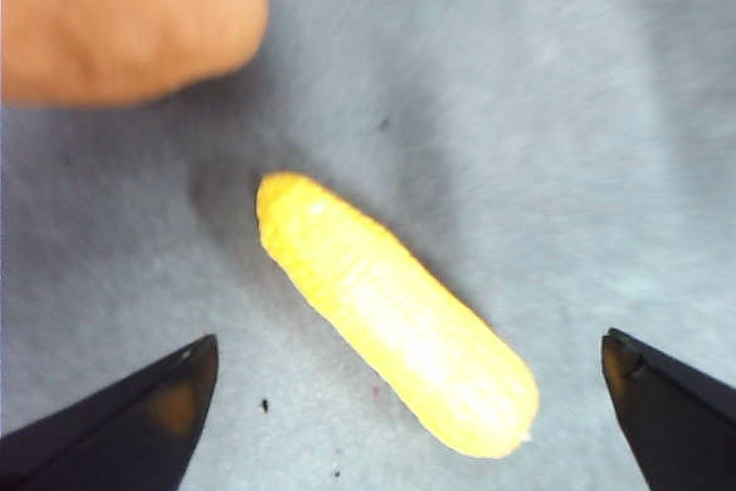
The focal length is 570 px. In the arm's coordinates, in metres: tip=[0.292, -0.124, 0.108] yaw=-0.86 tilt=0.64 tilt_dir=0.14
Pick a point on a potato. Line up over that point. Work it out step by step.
Potato: pixel (120, 14)
Going straight down, the gripper lands at: (319, 343)
Offset right in the image ~ -0.070 m
Offset up in the image ~ 0.095 m
Image right, in the arm's axes = (cos(yaw), sin(yaw)) = (cos(-0.86), sin(-0.86)) = (0.652, -0.758)
Image up, in the arm's axes = (-sin(yaw), cos(yaw)) = (0.758, 0.652)
Move = offset right * image right + offset up * image up = -0.070 * (0.652, -0.758) + 0.095 * (0.758, 0.652) = (0.026, 0.115) m
Goal = tip + move = (0.292, -0.124) + (0.026, 0.115) = (0.318, -0.009) m
Length of the move = sqrt(0.026**2 + 0.115**2) = 0.118 m
Lined up to begin with (within 0.02 m)? 0.118 >= 0.02, so no
